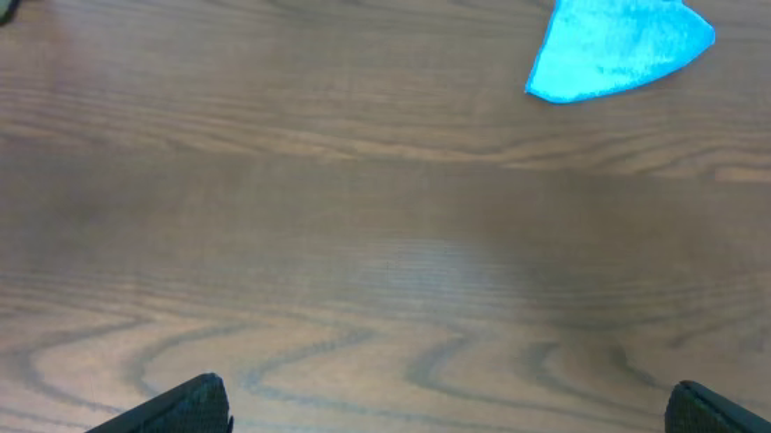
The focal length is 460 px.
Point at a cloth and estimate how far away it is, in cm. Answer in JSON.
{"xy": [619, 42], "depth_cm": 51.2}
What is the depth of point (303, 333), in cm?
38.9
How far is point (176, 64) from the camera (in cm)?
51.2
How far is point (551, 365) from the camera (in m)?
0.383
